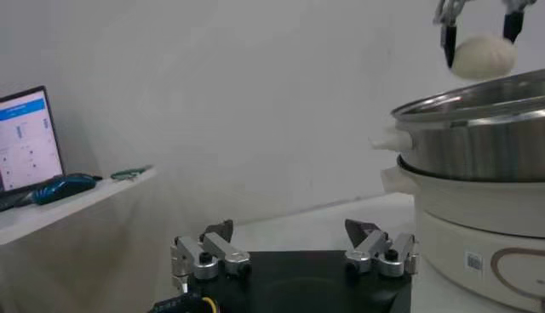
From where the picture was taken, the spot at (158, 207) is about 77.7 centimeters away.
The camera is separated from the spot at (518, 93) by 41.5 centimeters.
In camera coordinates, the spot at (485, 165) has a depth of 26.5 centimeters.
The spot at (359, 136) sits 67.1 centimeters from the camera.
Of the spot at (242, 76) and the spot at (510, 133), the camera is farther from the spot at (242, 76).
